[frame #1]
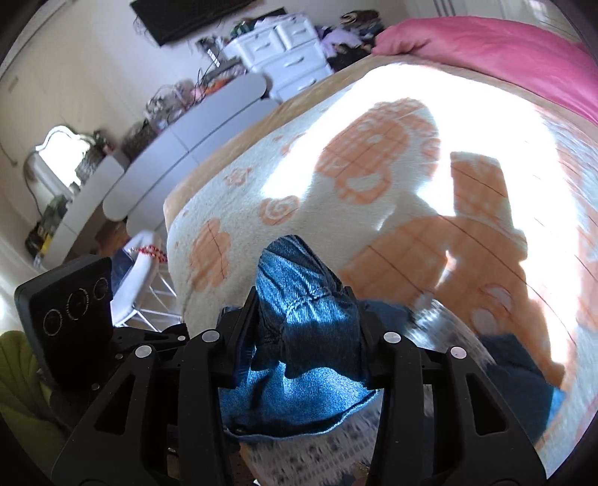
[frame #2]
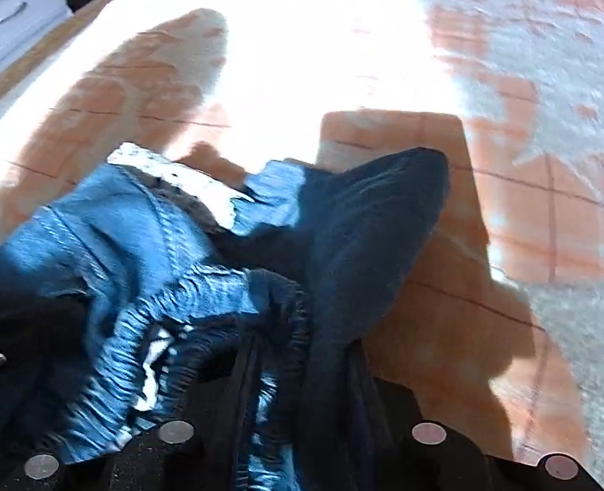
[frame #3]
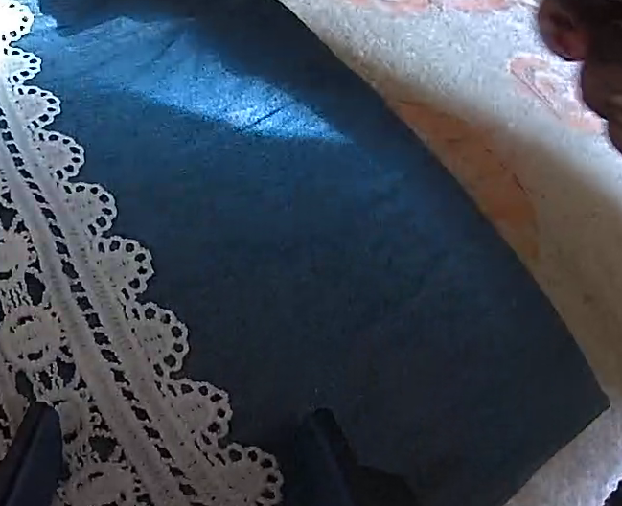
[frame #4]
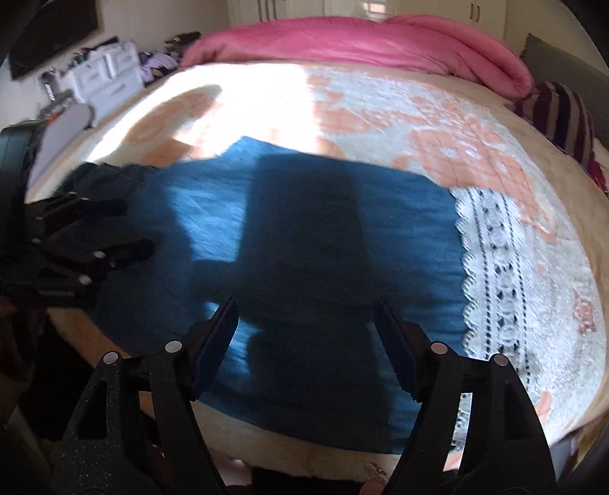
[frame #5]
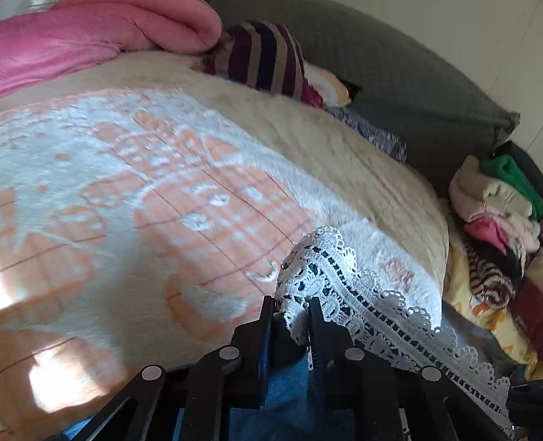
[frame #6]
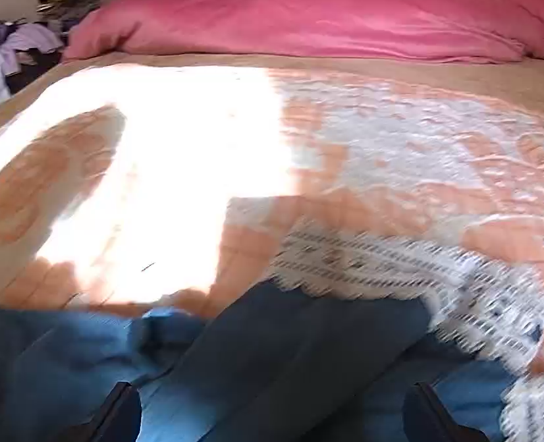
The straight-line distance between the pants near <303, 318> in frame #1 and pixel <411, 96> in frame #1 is 19.7 inches.
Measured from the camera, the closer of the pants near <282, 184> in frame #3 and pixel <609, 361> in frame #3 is the pants near <282, 184> in frame #3.
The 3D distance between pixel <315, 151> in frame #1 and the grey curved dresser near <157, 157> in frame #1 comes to 40.3 inches.
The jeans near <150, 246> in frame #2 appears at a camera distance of 6.5 inches.
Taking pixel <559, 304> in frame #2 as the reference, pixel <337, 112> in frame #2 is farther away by 4.5 inches.
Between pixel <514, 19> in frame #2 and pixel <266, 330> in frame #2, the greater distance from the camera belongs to pixel <514, 19> in frame #2.
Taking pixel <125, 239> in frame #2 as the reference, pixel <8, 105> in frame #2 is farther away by 11.6 inches.
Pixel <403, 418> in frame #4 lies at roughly 3.7 inches from the camera.
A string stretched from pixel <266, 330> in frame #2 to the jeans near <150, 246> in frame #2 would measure 2.6 inches.
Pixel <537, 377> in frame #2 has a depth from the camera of 5.8 inches.
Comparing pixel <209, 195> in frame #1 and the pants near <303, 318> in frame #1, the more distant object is pixel <209, 195> in frame #1.
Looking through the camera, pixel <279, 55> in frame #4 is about 24.3 inches away.
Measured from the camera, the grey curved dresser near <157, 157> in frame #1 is 39.1 inches away.
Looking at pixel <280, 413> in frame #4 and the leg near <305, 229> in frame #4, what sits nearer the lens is pixel <280, 413> in frame #4.
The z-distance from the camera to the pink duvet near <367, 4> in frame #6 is 27.8 inches.
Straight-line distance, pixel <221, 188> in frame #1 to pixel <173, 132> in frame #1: 34.1 inches.
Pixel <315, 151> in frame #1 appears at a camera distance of 15.0 inches.
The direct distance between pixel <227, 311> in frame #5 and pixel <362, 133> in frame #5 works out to 37.7 inches.
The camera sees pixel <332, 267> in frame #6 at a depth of 11.1 inches.
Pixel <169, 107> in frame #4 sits 15.7 inches from the camera.
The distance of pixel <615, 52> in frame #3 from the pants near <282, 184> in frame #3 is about 4.1 inches.
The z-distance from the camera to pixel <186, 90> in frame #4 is 18.3 inches.
